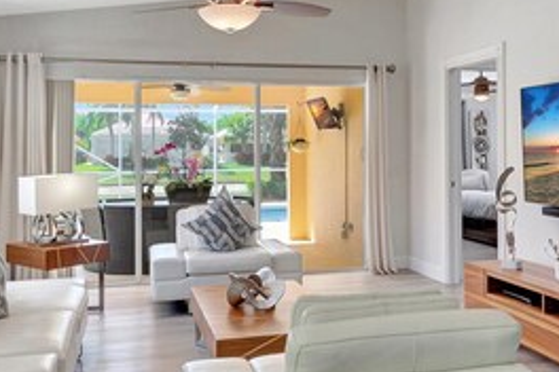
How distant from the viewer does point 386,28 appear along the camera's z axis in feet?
23.2

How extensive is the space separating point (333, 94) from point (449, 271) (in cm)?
224

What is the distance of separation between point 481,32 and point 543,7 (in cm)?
85

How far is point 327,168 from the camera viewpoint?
730 centimetres

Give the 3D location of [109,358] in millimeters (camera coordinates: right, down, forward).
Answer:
(-1083, 1088, 4379)

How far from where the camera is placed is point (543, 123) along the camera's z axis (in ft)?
15.3

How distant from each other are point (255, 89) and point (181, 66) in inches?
32.1

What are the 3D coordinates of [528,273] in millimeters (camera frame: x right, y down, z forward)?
(1699, 586, 4542)

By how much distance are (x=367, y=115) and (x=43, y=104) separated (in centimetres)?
325

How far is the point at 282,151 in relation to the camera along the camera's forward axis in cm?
711

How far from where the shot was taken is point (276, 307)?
3955 millimetres

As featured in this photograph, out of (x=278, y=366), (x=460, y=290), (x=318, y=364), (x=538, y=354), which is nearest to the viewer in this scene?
(x=318, y=364)

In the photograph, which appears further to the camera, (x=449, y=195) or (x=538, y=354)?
(x=449, y=195)

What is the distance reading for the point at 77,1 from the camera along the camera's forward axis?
5890 mm

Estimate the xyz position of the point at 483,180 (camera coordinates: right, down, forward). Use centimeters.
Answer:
(297, -10, 957)

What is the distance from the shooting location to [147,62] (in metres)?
6.50

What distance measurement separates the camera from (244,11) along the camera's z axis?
4.23 meters

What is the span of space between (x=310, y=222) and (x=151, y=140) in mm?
1938

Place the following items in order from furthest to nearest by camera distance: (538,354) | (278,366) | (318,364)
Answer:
(538,354) > (278,366) > (318,364)

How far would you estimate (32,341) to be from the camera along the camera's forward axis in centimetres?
315

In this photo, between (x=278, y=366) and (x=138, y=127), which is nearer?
(x=278, y=366)

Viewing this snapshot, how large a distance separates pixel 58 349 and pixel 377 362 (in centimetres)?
178
